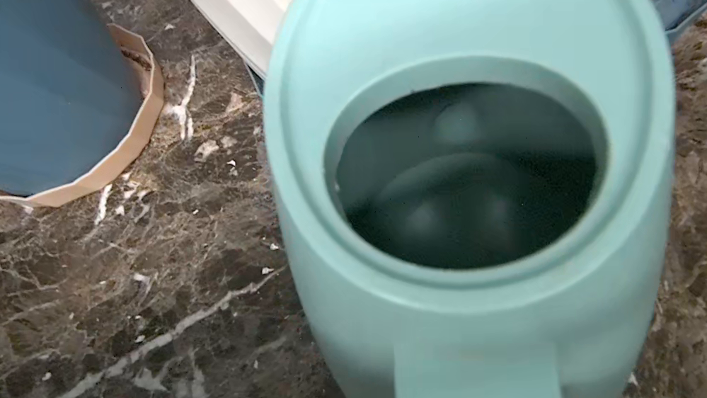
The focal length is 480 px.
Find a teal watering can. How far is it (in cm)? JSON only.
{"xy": [428, 26], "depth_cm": 11.0}
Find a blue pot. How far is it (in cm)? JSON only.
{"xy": [18, 105], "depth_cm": 23.7}
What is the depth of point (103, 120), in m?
0.287
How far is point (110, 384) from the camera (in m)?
0.251
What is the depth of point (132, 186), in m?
0.307
